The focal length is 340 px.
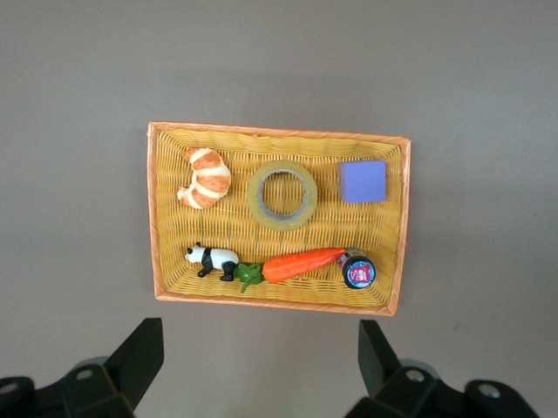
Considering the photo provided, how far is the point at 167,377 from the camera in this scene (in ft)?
2.120

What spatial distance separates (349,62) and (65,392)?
1.837 ft

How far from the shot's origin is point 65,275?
0.615 meters

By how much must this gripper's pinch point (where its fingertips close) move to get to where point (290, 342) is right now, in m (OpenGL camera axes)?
(0.027, -0.180, -0.464)

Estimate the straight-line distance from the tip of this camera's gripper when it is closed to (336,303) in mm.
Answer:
411

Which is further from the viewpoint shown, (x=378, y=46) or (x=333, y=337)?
(x=333, y=337)

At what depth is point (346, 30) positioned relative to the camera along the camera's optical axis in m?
0.533

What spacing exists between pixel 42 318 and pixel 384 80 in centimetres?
74.9

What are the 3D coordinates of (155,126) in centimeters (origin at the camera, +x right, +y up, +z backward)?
(-18.9, 12.9, -50.5)

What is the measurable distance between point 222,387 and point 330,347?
22.4 centimetres

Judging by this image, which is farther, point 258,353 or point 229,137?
point 258,353

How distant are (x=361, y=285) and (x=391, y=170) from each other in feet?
0.603

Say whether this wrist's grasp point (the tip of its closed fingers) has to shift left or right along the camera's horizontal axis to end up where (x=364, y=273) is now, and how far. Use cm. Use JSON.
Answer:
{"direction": "right", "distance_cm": 13.3}

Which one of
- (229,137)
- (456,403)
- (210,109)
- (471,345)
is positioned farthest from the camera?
(471,345)

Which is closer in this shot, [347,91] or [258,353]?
[347,91]

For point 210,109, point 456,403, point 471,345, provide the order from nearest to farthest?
point 456,403
point 210,109
point 471,345

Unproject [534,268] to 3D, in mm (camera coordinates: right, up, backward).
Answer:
(447, -99, -594)

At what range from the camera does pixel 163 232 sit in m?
0.550

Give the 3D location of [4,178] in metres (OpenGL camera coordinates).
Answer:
(-0.484, 0.061, -0.586)

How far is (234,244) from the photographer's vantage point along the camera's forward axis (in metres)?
0.592

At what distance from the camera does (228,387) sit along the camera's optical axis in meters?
0.647

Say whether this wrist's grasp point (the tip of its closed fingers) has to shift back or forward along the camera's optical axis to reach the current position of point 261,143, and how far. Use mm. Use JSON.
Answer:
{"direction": "forward", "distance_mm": 366}

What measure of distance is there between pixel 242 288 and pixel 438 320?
364 mm

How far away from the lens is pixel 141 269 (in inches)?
24.00

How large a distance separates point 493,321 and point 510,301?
47 mm

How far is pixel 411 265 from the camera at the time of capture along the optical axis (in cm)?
59.7

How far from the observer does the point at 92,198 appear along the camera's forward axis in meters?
0.589
